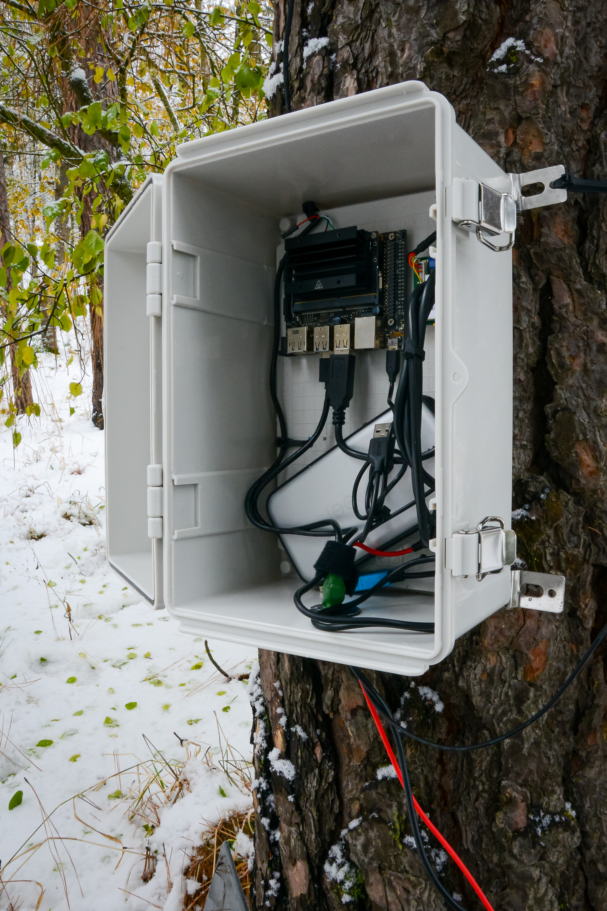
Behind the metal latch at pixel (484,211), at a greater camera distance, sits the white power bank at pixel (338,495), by 13.5 centimetres.
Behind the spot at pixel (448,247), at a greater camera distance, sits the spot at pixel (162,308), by 9.4 centimetres.
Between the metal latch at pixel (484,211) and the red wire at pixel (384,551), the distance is 20.1 centimetres.
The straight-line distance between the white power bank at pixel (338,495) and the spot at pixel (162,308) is 15.3 centimetres.
